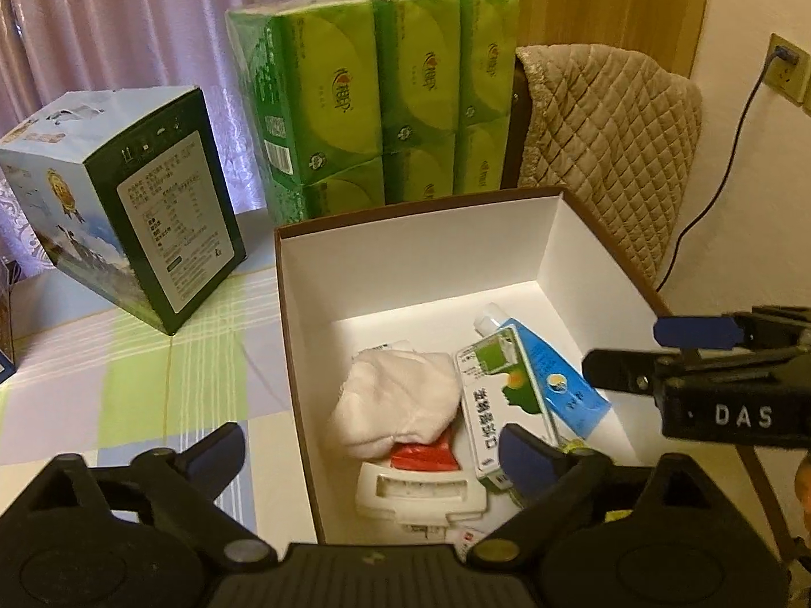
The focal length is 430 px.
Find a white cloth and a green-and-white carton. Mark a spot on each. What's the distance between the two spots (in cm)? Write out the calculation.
White cloth: at (398, 397), depth: about 28.0 cm
Green-and-white carton: at (114, 177), depth: about 26.1 cm
Difference across the image: about 26.0 cm
Depth difference = 28.0 - 26.1 = 1.9 cm
Distance = sqrt(difference across the image^2 + depth difference^2) = sqrt(26.0^2 + 1.9^2) = 26.1 cm
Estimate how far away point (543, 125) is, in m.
0.447
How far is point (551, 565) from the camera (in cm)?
5.4
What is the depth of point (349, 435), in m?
0.268
